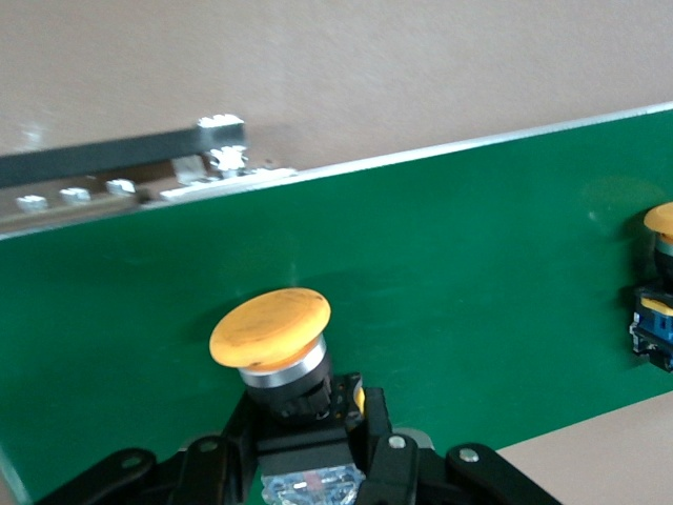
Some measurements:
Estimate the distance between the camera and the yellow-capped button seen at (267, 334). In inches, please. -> 5
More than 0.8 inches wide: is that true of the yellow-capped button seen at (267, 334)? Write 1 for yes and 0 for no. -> 1
